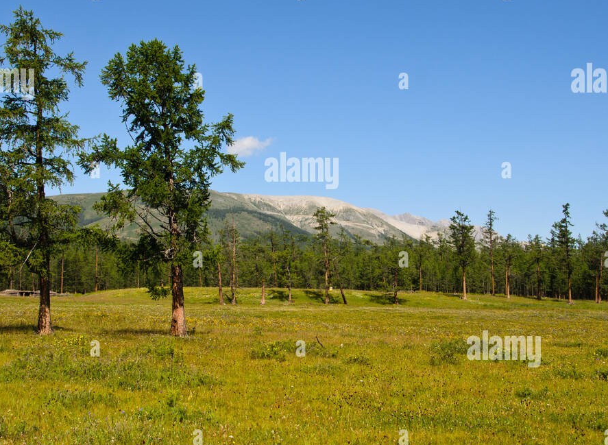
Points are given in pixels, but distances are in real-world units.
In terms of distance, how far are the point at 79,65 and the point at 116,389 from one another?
20523mm

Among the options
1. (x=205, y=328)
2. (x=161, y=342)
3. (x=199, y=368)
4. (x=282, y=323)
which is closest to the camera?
(x=199, y=368)

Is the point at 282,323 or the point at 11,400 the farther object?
the point at 282,323

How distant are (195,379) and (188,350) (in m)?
6.50

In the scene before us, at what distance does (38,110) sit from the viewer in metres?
24.8

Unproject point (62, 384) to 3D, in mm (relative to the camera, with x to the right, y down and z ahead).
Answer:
(-7311, 4870, 13508)

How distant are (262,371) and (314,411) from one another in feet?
17.9

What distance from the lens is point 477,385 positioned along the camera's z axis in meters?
15.3

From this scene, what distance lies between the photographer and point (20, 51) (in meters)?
24.4

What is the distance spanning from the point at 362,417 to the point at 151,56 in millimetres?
21736

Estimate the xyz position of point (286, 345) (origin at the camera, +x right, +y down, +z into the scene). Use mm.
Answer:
(-841, 5985, 21767)

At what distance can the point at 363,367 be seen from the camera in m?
18.3

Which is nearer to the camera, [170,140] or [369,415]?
[369,415]

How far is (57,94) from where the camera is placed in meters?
25.3

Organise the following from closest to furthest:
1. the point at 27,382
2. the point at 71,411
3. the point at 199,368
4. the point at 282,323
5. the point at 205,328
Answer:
the point at 71,411
the point at 27,382
the point at 199,368
the point at 205,328
the point at 282,323

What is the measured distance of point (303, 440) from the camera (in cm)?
920

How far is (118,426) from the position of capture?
30.5 ft

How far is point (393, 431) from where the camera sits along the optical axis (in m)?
10.2

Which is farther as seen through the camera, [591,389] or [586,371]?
[586,371]

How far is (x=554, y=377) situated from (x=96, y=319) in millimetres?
35363

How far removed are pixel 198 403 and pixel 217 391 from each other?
4.49 ft

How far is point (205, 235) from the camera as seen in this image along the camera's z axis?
2477cm

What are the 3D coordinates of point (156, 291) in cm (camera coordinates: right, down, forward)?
(-795, 371, 2391)
